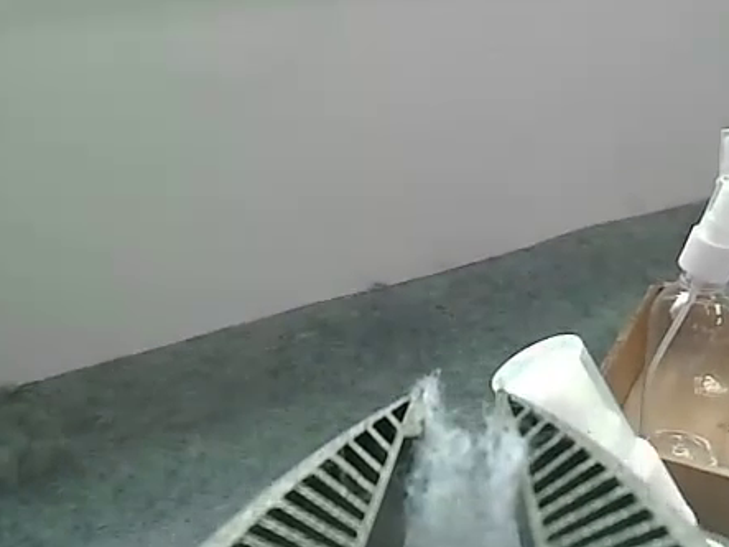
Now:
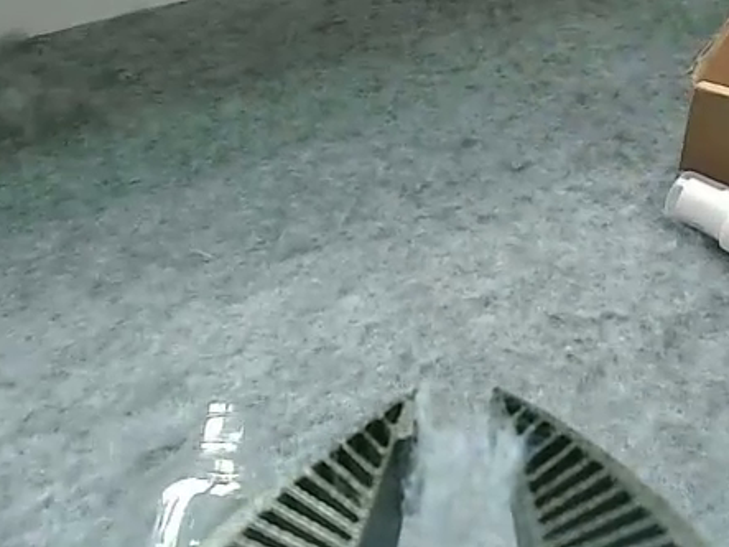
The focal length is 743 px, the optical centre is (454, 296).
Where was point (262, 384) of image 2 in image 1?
out of view
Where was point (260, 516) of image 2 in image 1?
on the gripper
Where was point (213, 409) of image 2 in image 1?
out of view
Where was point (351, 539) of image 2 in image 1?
on the gripper
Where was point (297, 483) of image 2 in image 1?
on the gripper
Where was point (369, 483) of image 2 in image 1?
on the gripper
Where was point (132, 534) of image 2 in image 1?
out of view
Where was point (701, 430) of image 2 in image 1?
out of view
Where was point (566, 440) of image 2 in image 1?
on the gripper
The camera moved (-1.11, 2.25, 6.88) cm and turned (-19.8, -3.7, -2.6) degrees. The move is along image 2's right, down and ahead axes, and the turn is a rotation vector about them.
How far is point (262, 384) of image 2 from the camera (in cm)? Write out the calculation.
Match in image 1: out of view, so can't triangulate
Depth by eye ≈ 24.3 cm
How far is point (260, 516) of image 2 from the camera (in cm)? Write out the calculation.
Match in image 1: it moves with the camera, so can't triangulate
Depth by eye ≈ 10.2 cm
